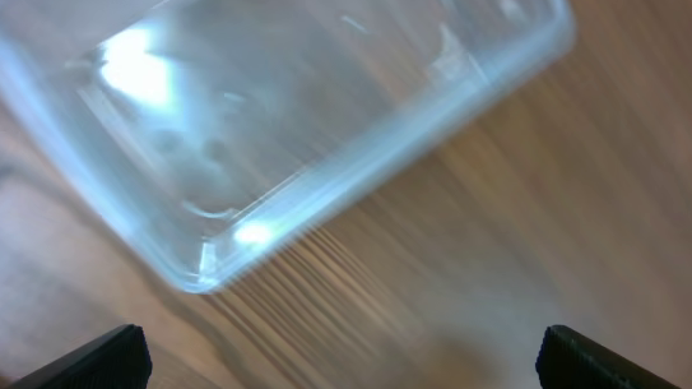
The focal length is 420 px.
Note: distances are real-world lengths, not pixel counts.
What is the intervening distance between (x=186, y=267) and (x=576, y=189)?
37.8cm

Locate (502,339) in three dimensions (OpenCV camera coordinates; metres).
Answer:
(0.155, 0.144, 0.405)

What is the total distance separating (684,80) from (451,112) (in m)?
0.30

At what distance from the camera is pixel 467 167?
0.38 metres

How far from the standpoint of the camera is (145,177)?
304 millimetres

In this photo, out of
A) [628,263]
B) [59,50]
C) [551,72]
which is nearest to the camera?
[59,50]

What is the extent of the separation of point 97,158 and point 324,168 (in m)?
0.17

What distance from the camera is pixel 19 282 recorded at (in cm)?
28.5

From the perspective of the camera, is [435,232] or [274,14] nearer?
[274,14]

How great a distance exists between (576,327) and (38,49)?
0.53m

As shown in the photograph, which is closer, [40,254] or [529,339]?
[40,254]

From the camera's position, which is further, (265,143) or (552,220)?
(552,220)

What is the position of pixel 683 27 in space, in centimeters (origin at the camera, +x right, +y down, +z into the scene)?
(37.3, -18.5, 45.2)

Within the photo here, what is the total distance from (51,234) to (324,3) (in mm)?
267

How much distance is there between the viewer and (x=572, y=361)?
8.1cm

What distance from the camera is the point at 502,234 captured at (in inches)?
15.65

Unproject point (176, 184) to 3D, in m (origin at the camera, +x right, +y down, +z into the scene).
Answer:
(-0.127, -0.008, 0.310)

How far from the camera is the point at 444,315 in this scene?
384 millimetres

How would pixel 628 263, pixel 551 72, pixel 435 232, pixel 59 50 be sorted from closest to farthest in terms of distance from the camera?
pixel 59 50, pixel 435 232, pixel 551 72, pixel 628 263

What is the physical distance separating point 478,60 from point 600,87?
0.487ft

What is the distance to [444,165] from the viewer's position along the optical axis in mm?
375

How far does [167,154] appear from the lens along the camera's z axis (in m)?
0.31

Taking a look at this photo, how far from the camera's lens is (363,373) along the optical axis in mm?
364
